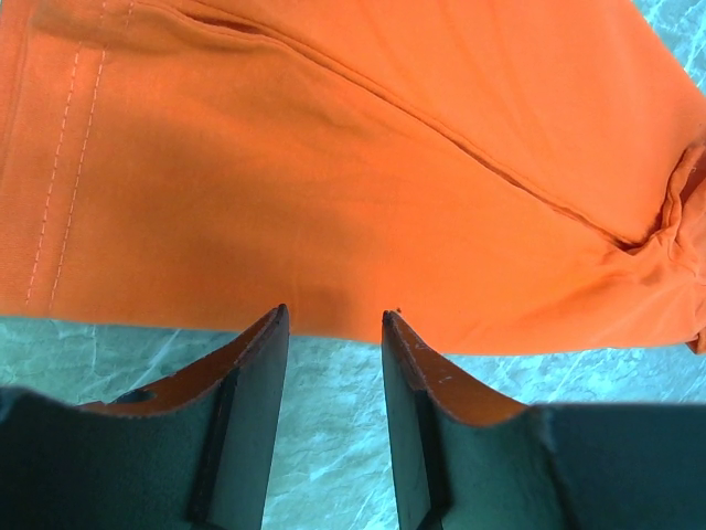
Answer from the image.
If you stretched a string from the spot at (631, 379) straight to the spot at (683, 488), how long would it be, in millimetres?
476 mm
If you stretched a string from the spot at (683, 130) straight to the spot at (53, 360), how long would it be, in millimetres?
406 mm
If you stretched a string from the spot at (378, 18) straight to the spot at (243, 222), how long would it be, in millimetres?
92 mm
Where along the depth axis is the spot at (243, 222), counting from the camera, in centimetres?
16.1 cm
